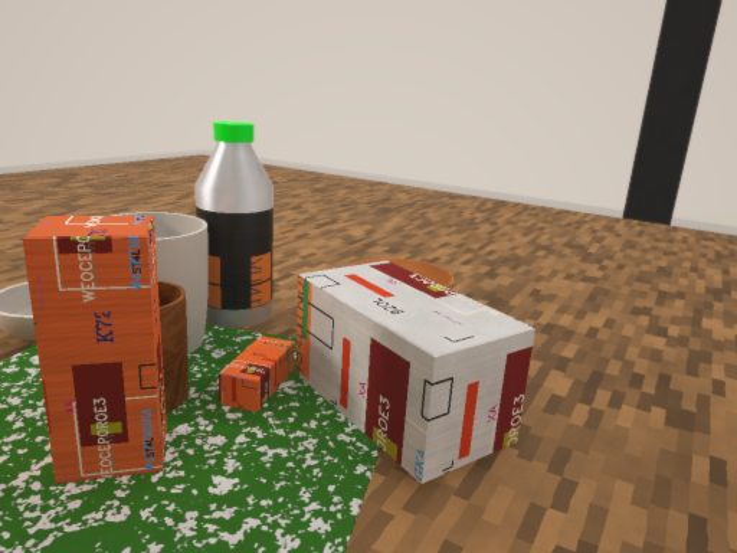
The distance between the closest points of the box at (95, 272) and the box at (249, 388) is 35 mm.
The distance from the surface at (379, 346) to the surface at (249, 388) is 87 mm.
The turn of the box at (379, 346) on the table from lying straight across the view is 55°.
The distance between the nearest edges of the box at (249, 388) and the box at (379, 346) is 3 mm.
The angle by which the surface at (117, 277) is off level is 90°.
